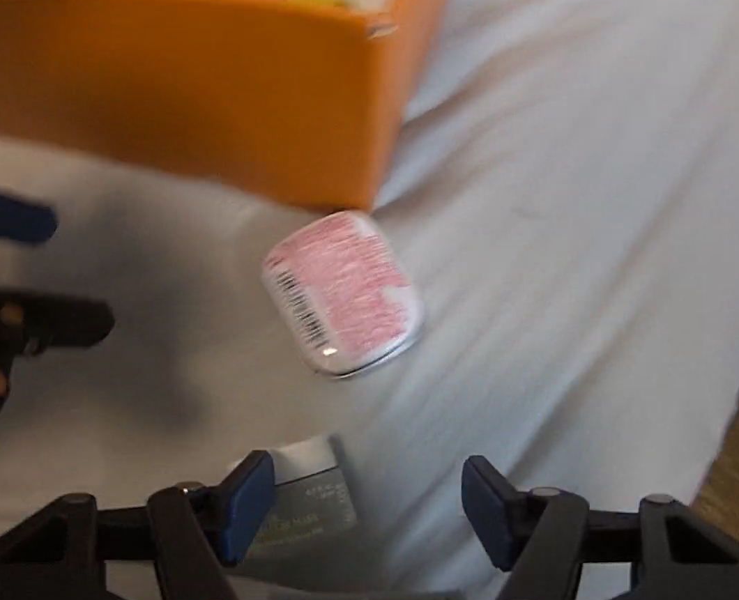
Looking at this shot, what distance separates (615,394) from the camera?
20.9cm

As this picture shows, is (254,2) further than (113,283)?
No

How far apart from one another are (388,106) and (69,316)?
0.372 ft

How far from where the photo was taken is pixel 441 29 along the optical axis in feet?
0.830

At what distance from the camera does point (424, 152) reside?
0.230 m

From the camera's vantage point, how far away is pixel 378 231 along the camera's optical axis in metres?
0.218

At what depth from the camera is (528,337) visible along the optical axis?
21.1 centimetres

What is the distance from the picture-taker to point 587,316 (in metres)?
0.216

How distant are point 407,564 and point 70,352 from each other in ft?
0.544

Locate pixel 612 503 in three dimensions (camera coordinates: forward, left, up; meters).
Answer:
(0.196, -0.106, -0.087)

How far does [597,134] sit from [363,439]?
19.0 centimetres

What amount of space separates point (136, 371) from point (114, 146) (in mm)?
95

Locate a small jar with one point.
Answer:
(308, 488)

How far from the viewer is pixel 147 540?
0.262ft

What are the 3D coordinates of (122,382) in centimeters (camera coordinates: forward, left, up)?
(19.6, 10.2, -3.3)

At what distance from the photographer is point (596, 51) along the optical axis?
26.0cm

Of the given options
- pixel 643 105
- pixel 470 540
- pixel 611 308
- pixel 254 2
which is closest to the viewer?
pixel 254 2

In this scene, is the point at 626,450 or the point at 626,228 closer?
the point at 626,450
